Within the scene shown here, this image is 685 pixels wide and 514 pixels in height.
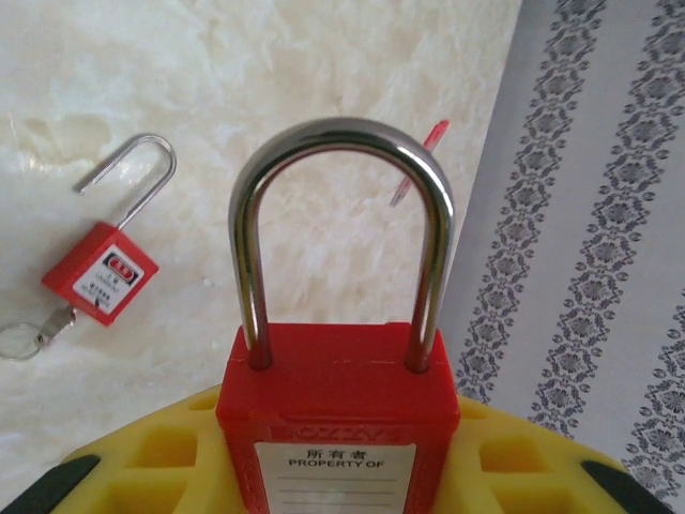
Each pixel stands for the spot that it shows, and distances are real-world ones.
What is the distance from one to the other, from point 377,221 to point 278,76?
0.685ft

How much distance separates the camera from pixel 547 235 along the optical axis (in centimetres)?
67.0

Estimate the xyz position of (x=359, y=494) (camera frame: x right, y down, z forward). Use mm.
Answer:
(4, 43, 77)

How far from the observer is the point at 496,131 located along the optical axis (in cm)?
71.3

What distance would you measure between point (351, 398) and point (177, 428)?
0.029 metres

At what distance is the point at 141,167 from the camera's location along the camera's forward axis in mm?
248

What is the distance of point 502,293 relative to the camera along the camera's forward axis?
712 mm

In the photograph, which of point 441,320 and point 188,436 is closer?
point 188,436

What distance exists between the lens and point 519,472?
2.71 inches

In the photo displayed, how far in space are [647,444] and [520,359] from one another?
0.650 ft

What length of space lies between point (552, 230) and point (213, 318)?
1.854ft

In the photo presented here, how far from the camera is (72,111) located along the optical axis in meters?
0.212

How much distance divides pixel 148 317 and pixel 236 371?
23.2 cm

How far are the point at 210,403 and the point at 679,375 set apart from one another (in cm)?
71.6

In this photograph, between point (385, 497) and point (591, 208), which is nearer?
point (385, 497)

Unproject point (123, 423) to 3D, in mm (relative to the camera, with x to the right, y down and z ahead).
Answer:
(-145, 111, 285)

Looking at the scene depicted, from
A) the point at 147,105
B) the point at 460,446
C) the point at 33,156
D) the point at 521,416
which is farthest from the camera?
the point at 521,416

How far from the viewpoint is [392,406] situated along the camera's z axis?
67mm

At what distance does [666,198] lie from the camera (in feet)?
1.909

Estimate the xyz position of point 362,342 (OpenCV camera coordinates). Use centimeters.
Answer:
(0.5, 1.5, 7.9)

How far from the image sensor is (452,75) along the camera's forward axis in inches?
20.60

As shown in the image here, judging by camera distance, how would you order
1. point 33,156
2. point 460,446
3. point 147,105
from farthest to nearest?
1. point 147,105
2. point 33,156
3. point 460,446

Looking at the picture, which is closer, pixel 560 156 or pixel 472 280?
pixel 560 156
